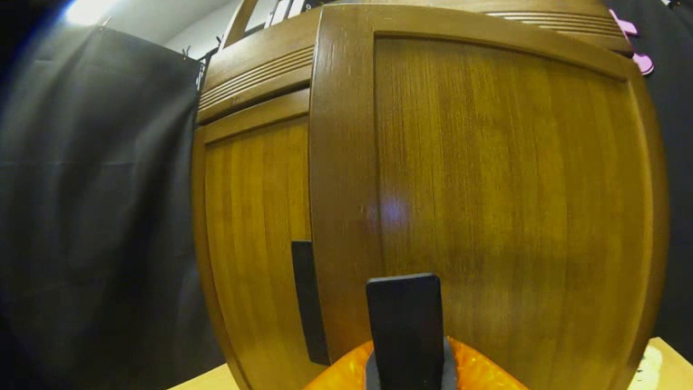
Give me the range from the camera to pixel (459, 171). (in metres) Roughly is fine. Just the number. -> 0.15
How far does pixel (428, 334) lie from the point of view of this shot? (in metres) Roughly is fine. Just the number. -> 0.10
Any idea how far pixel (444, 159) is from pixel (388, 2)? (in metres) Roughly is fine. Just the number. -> 0.28
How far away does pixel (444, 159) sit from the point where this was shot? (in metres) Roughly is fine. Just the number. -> 0.15
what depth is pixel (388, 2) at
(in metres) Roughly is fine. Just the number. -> 0.28
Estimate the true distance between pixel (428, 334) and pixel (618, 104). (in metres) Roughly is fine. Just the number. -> 0.22
